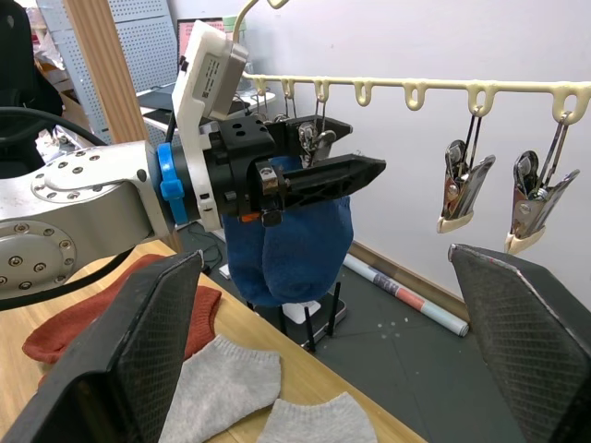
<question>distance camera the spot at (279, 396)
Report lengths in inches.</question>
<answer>12.9 inches</answer>
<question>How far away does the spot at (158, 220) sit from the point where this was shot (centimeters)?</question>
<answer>21.1 centimeters</answer>
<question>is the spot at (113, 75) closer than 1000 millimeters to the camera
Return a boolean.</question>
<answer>true</answer>
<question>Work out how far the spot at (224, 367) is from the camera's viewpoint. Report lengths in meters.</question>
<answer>0.343 meters</answer>
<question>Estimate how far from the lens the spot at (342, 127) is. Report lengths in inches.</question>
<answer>10.1 inches</answer>
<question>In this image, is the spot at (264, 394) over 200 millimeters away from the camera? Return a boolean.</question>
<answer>true</answer>
